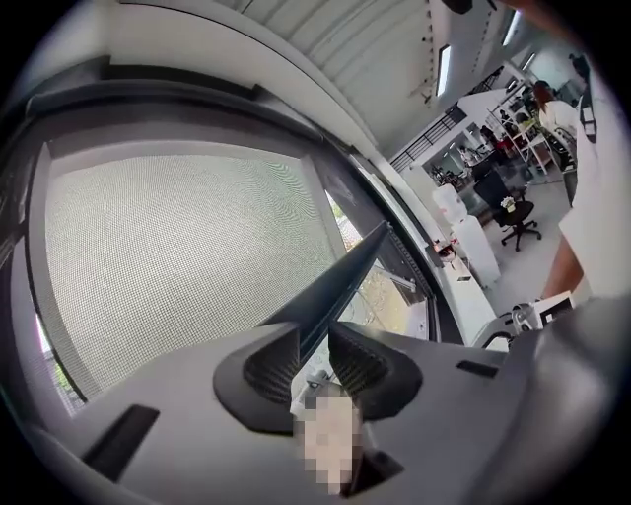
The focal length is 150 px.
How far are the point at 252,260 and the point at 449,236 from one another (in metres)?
3.102

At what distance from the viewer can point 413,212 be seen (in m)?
2.518

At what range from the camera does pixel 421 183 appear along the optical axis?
2262mm

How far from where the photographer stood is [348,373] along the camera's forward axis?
0.076 meters

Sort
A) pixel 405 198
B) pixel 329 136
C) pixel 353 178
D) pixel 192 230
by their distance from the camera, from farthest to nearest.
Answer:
1. pixel 405 198
2. pixel 329 136
3. pixel 353 178
4. pixel 192 230

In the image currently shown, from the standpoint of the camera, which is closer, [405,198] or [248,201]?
[248,201]

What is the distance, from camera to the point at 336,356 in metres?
0.089

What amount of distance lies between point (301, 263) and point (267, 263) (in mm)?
121

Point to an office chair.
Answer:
(519, 212)

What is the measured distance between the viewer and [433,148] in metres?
3.812

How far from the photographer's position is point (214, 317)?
9.75 inches

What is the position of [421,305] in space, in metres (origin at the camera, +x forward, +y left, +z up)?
(0.465, -0.402, -0.202)

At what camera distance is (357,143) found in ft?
6.537

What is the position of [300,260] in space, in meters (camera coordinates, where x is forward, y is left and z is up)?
(0.461, 0.041, -0.030)

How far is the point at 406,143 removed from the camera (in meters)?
3.341

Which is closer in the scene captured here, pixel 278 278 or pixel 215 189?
pixel 215 189

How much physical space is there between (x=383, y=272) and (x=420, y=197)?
107.00 inches

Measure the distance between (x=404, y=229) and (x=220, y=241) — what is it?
0.577m

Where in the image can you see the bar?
(336, 285)
